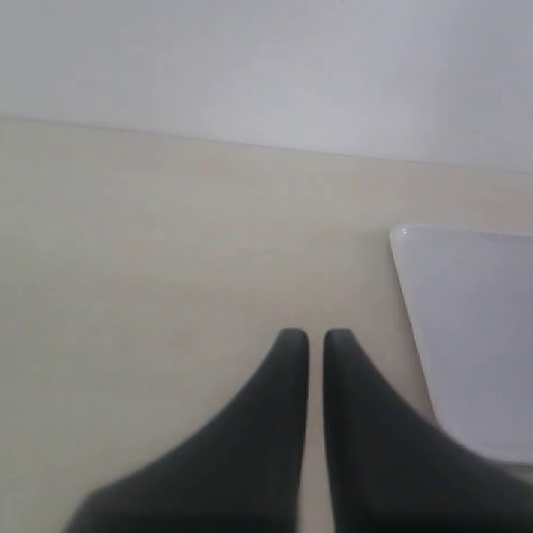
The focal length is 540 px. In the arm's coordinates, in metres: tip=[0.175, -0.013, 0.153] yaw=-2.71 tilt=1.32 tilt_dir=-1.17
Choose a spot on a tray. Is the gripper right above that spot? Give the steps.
Tray: at (524, 345)
Where the gripper would land: below the image
Gap right in the image ~ 0.173 m
Gap up in the image ~ 0.210 m
Image right, in the arm's axes = (cos(yaw), sin(yaw)) = (cos(-2.71), sin(-2.71)) = (-0.908, -0.418)
Image up, in the arm's axes = (-sin(yaw), cos(yaw)) = (0.418, -0.908)
Move = gap right * image right + gap up * image up = 0.173 * (-0.908, -0.418) + 0.210 * (0.418, -0.908) = (-0.069, -0.263) m
Goal = tip + move = (0.175, -0.013) + (-0.069, -0.263) = (0.106, -0.276) m
Length of the move = sqrt((-0.069)**2 + (-0.263)**2) = 0.272 m
Lined up (within 0.02 m)? 0.272 >= 0.02, so no
